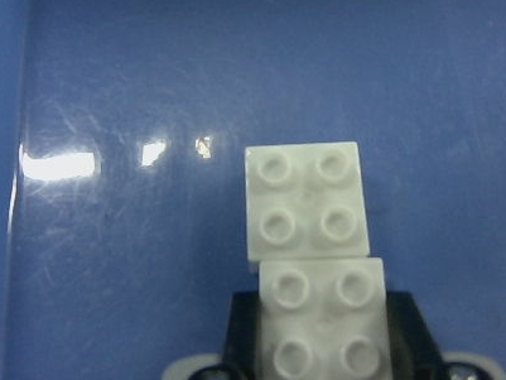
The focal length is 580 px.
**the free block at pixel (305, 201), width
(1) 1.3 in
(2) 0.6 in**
1

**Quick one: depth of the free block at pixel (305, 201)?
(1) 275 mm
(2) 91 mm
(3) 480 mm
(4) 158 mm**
4

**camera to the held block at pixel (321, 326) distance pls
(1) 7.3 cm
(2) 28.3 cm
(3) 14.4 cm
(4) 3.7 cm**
3

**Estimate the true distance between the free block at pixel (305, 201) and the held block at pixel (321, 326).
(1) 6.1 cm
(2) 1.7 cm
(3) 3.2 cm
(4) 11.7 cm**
3

